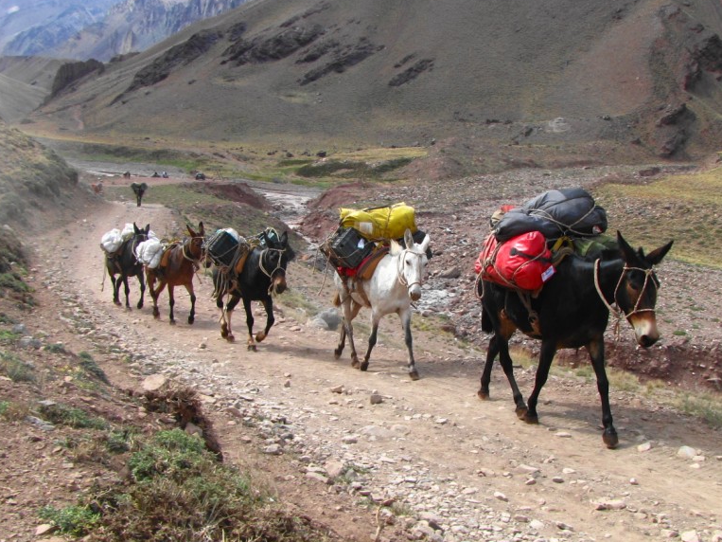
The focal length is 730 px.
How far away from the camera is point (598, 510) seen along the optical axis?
7.23 m

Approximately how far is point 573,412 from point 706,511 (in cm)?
347

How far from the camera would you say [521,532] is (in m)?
6.71

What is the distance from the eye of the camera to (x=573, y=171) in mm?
57690

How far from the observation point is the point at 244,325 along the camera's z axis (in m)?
17.0

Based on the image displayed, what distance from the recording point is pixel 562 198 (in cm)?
1036

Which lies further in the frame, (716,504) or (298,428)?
(298,428)

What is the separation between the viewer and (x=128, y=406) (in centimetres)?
863

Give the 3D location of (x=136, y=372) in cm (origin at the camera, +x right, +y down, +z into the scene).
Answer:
(-350, 160, 1166)

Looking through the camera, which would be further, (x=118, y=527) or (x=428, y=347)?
(x=428, y=347)

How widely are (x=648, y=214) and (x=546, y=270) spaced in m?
28.9

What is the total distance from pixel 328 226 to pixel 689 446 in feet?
103

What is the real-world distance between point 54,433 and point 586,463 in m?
5.77

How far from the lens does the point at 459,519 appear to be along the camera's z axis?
22.8 ft

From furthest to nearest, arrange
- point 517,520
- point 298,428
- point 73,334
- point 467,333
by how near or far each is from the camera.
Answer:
point 467,333 > point 73,334 > point 298,428 > point 517,520

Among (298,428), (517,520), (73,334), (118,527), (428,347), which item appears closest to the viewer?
(118,527)

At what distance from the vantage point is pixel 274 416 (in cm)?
966

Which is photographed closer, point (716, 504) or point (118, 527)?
point (118, 527)

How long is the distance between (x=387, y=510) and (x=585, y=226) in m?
5.22

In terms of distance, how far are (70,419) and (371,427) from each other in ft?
12.7

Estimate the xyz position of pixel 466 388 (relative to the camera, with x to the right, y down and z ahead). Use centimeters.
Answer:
(178, 196, 1208)

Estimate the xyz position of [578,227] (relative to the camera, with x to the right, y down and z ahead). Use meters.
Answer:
(3.10, -0.61, 10.16)

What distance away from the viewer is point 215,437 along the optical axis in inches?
332
